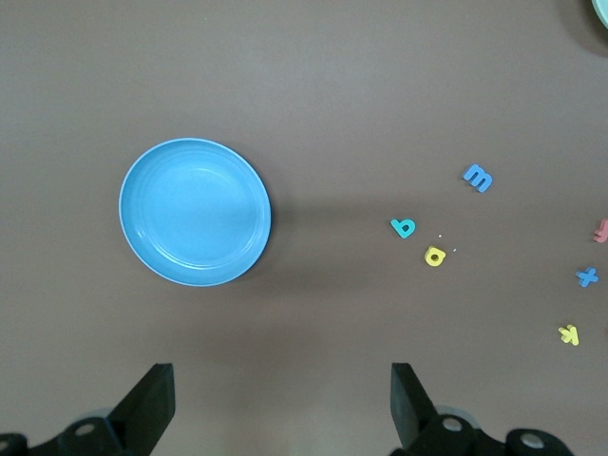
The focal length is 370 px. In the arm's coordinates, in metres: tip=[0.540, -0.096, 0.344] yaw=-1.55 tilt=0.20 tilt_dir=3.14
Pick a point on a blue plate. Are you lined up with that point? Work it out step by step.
Blue plate: pixel (195, 204)
Where the gripper would land: (299, 204)
Offset right in the image ≈ -0.140 m
Offset up in the image ≈ 0.005 m
Image right, in the arm's axes = (cos(yaw), sin(yaw)) = (cos(-1.55), sin(-1.55)) = (0.021, -1.000)
Image up, in the arm's axes = (-sin(yaw), cos(yaw)) = (1.000, 0.021)
Move = offset right × image right + offset up × image up = -0.140 × (0.021, -1.000) + 0.005 × (1.000, 0.021) = (0.002, 0.140) m
New position = tip + move = (0.540, -0.096) + (0.002, 0.140) = (0.542, 0.044) m
Distance to move = √(0.002² + 0.140²) = 0.140 m
Lined up (within 0.02 m)? 0.140 ≥ 0.02, so no
